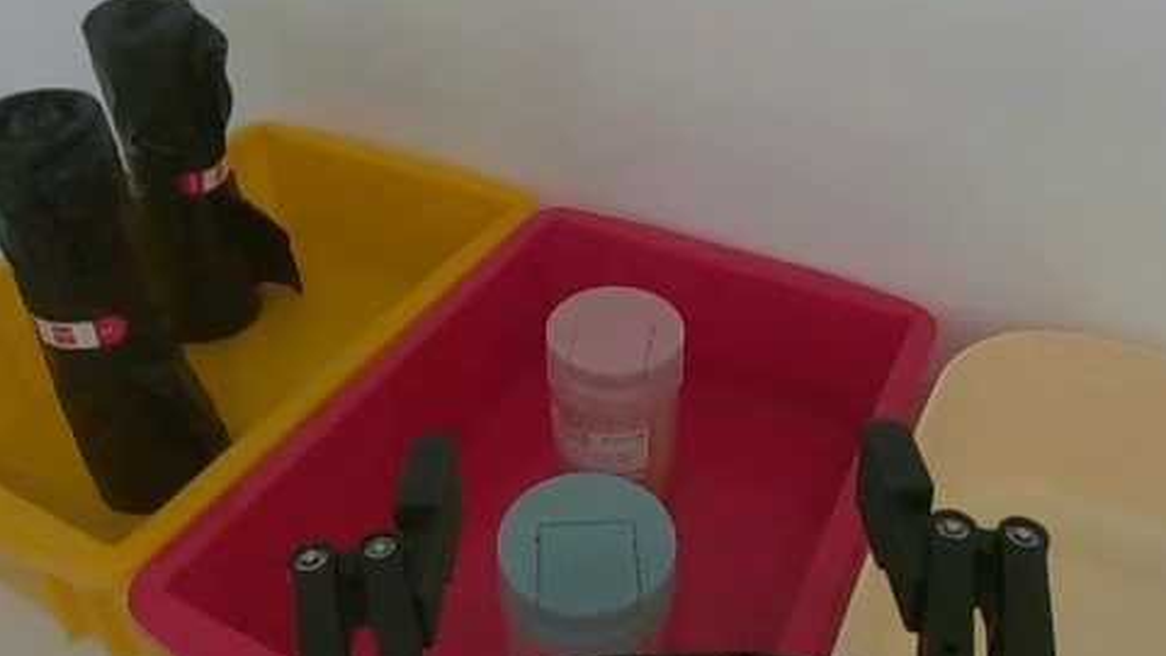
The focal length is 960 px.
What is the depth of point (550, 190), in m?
0.448
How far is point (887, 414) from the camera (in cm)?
32.0
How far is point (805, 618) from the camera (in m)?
0.253
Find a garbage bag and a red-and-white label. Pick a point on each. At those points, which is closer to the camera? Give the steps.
Garbage bag: pixel (42, 156), depth ≈ 28.7 cm
Red-and-white label: pixel (86, 334), depth ≈ 32.0 cm
Compare the depths: 28.7 < 32.0
Closer to the camera: garbage bag
